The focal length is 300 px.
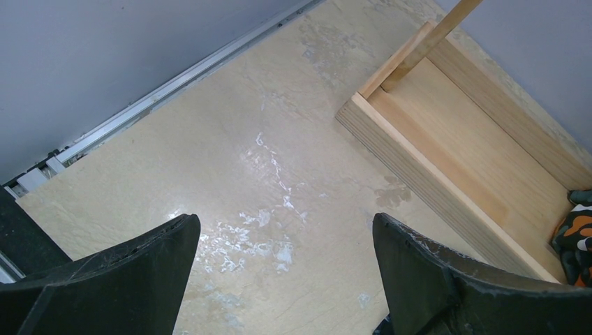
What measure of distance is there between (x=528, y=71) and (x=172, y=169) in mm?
639

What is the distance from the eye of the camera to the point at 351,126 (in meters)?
0.412

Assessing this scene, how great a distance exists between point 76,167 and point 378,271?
1.188 ft

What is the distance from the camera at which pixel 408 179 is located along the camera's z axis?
411 mm

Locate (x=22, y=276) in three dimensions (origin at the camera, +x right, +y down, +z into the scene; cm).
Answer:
(-25.7, 9.8, 27.5)

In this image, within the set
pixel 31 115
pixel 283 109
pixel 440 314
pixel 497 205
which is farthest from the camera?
pixel 497 205

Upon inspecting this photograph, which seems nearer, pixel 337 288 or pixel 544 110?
pixel 337 288

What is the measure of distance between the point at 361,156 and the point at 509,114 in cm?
27.9

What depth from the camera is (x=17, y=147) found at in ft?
0.985

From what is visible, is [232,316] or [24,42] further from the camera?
[232,316]

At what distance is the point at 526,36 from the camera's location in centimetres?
52.2

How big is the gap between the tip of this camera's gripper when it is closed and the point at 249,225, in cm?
20.7

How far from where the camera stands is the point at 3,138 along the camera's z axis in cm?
28.6

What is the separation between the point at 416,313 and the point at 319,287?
268 millimetres

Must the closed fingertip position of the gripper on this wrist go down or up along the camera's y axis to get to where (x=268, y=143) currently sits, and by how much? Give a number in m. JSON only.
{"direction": "up", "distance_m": 0.059}

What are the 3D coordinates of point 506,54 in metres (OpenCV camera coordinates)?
(0.390, -0.220, 0.561)

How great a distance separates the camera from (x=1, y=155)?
0.293 m

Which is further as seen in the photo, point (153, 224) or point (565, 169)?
point (565, 169)

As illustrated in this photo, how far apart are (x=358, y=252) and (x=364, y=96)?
0.650 ft

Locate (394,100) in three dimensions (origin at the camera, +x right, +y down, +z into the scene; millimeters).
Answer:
(144, -108, 462)

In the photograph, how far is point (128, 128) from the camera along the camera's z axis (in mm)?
340

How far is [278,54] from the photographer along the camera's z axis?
17.01 inches

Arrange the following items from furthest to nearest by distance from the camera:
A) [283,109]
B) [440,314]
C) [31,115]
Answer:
[283,109]
[31,115]
[440,314]

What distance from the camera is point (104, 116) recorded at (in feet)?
1.178

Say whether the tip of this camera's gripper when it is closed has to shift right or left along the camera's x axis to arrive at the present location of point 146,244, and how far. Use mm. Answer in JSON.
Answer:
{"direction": "left", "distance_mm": 44}

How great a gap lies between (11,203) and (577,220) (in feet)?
2.358

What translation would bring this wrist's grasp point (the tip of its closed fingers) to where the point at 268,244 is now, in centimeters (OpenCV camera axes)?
(-2.9, 6.0, 19.7)
